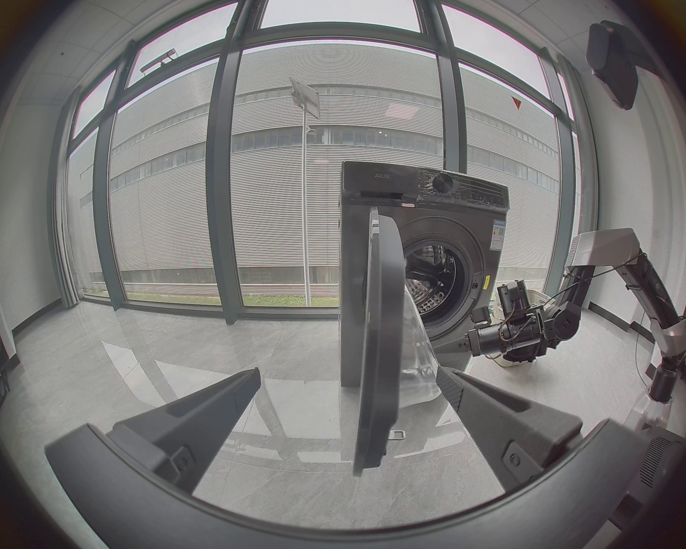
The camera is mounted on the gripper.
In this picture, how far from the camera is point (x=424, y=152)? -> The depth is 1010 mm.
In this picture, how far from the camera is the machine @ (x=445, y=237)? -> The depth is 529 mm.
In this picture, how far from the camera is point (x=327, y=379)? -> The depth is 759 mm.
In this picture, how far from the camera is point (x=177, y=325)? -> The depth is 1067 mm.
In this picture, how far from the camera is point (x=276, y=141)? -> The depth is 962 mm.
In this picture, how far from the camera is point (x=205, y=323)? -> The depth is 1134 mm.
